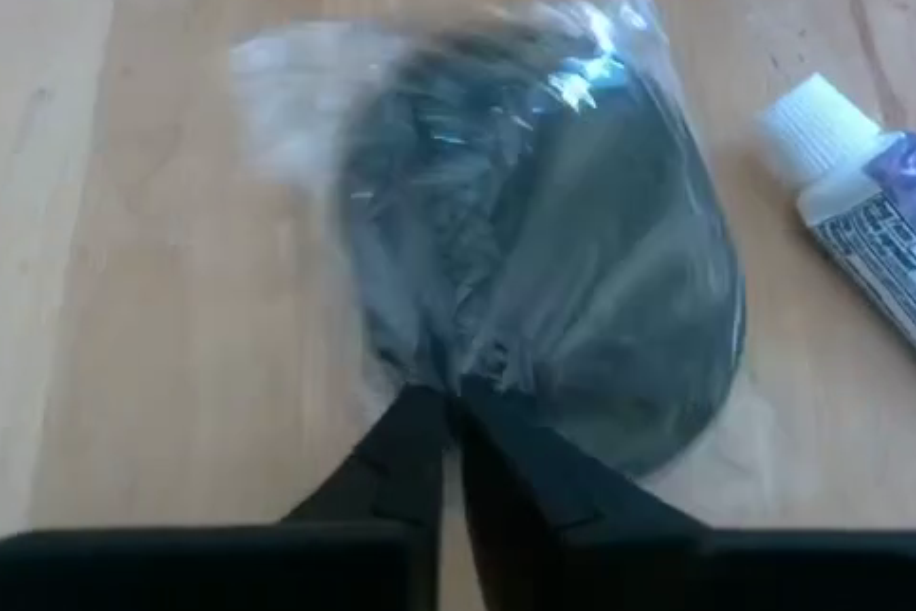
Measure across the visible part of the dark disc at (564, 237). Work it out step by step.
Real size ≈ 8.7 cm
Edges: (345, 149), (743, 310)
Apparent size = √((743 − 345)² + (310 − 149)²) = 429 px
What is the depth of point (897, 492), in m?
0.12
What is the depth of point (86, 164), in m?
0.13
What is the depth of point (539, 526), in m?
0.06
